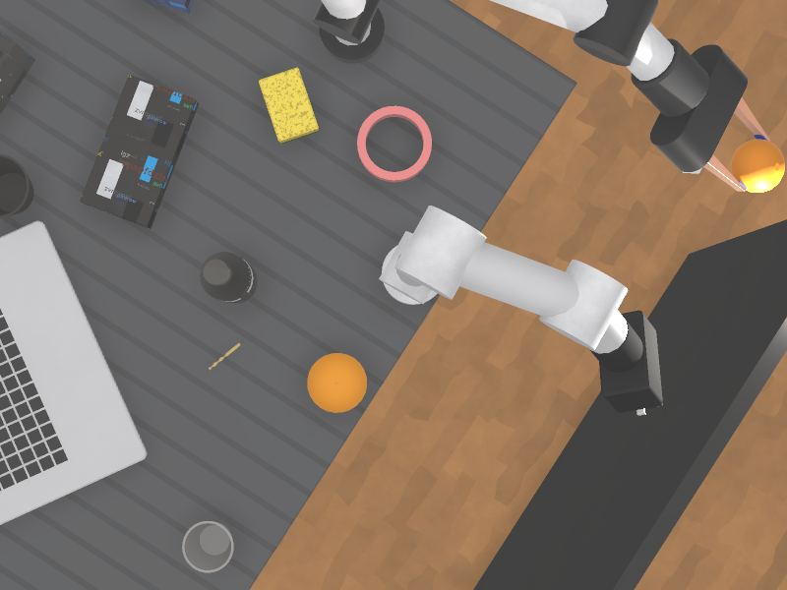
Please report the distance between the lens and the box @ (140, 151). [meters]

2.10 m

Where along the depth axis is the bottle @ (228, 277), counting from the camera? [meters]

1.92 m

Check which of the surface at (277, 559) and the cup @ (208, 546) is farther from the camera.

the surface at (277, 559)

